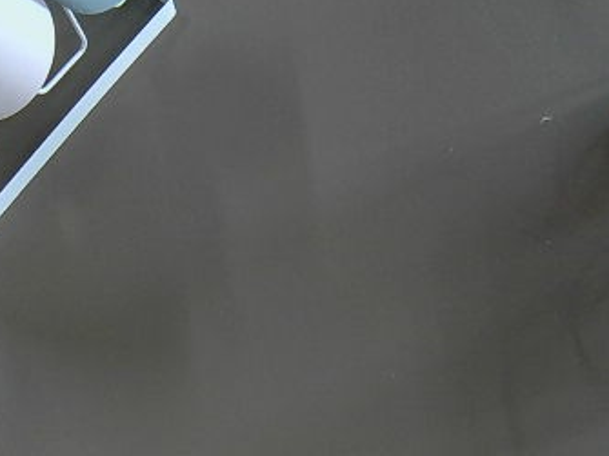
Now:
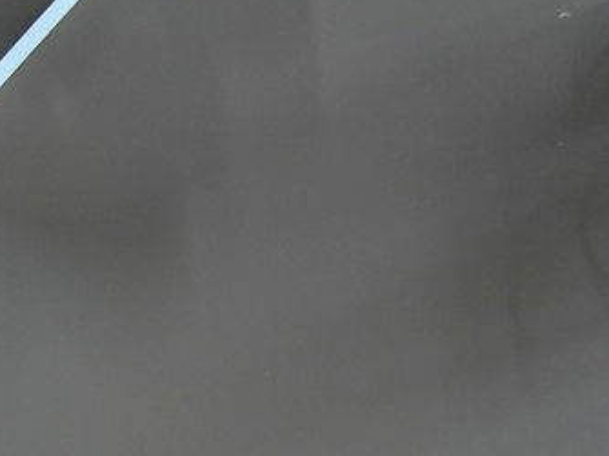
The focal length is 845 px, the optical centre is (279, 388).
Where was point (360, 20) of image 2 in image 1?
[351, 130]
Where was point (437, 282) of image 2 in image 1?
[434, 380]
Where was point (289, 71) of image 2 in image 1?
[285, 181]
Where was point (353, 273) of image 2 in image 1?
[353, 374]
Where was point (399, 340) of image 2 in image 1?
[399, 438]
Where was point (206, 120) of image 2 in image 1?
[207, 230]
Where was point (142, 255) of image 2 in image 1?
[149, 362]
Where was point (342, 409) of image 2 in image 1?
out of view
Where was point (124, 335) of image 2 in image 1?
[134, 440]
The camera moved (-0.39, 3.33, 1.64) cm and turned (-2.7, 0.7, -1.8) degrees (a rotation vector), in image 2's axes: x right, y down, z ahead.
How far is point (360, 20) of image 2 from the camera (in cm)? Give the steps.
Same point in image 1: (351, 130)
Lens distortion: small
With the camera's turn undone = (351, 130) rotated by (2.7, -0.7, 1.8) degrees = (350, 88)
Disparity in y = 88 − 20 = 68 px
Pixels from centre = 88 − 388 = -300 px
Depth = (focal length × move down − pixels from centre × move ahead) ÷ disparity = (845 × 3.33 − (-300) × 1.64) ÷ 68 = (2813.85 − (-492)) ÷ 68 = 3305.85 ÷ 68 = 48.6 cm
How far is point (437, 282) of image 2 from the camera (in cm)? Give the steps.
Same point in image 1: (434, 380)
Lens distortion: small
With the camera's turn undone = (434, 380) rotated by (2.7, -0.7, 1.8) degrees = (424, 345)
Disparity in y = 345 − 282 = 63 px
Pixels from centre = 345 − 388 = -43 px
Depth = (focal length × move down − pixels from centre × move ahead) ÷ disparity = (845 × 3.33 − (-43) × 1.64) ÷ 63 = (2813.85 − (-70.52)) ÷ 63 = 2884.37 ÷ 63 = 45.8 cm
